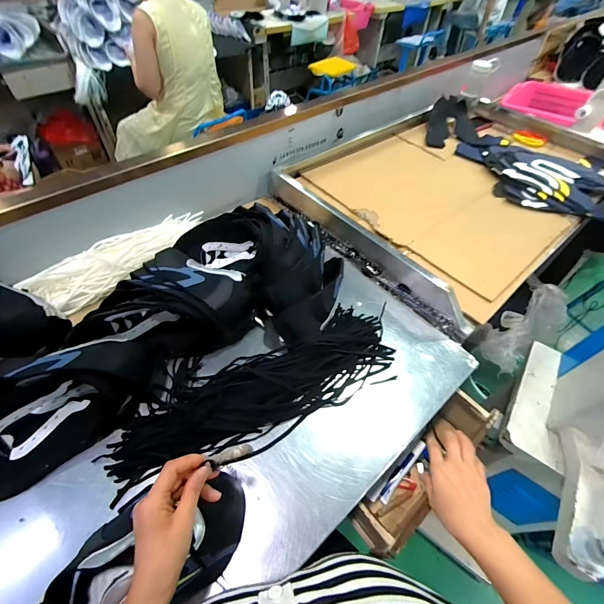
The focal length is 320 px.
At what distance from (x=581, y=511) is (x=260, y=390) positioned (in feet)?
1.858

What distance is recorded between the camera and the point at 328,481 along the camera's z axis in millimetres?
499

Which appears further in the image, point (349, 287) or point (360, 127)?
point (360, 127)

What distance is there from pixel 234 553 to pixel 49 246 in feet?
2.327

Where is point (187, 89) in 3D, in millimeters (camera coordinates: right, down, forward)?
(-572, -1059, 1520)

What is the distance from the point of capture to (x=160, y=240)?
753mm

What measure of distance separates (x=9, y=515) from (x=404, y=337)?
693mm

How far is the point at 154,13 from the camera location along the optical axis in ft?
4.363

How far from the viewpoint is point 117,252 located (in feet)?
2.368

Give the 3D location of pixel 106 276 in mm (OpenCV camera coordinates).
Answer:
(-428, -57, 679)

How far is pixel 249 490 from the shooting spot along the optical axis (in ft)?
1.568

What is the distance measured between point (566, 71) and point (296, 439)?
2.317m

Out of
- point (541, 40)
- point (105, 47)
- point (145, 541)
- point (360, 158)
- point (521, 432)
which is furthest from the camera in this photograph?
point (105, 47)

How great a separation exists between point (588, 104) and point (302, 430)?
1.532 m

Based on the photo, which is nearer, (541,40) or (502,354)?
(502,354)

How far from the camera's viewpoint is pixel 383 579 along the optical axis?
270 millimetres

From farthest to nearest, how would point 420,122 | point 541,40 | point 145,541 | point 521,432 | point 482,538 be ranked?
point 541,40 > point 420,122 > point 521,432 > point 482,538 > point 145,541

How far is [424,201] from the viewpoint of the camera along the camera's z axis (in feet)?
3.054

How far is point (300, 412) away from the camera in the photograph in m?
0.553

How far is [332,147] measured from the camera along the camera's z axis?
105.9 cm

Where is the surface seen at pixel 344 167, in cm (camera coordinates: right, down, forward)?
(13.7, -43.9, 101.6)

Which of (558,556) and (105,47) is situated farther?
(105,47)

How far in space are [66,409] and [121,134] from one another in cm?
186.8
